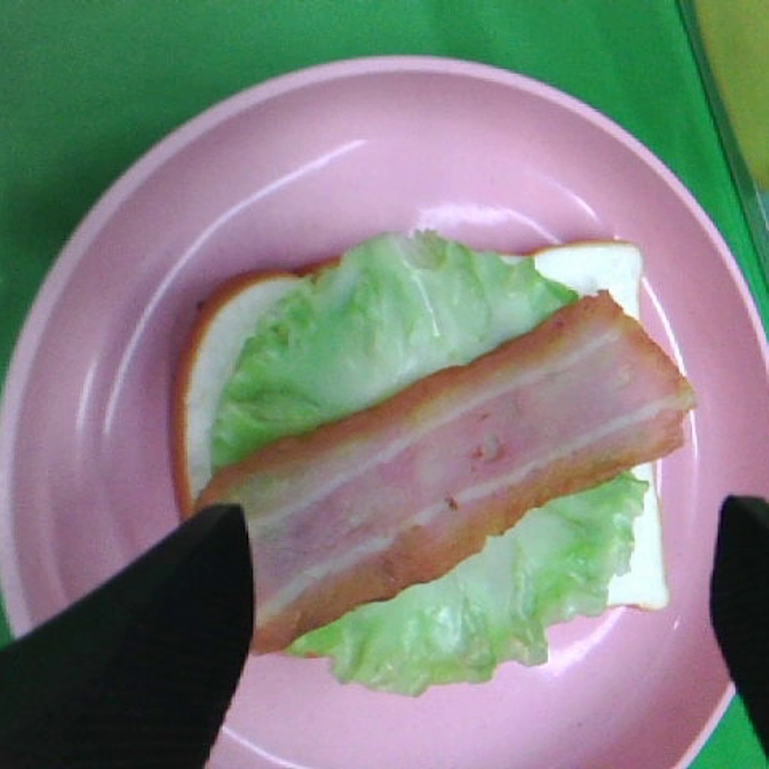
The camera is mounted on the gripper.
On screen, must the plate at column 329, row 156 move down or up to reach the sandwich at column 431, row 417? down
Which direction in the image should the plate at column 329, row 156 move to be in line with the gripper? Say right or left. right
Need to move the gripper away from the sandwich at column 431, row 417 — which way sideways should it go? right
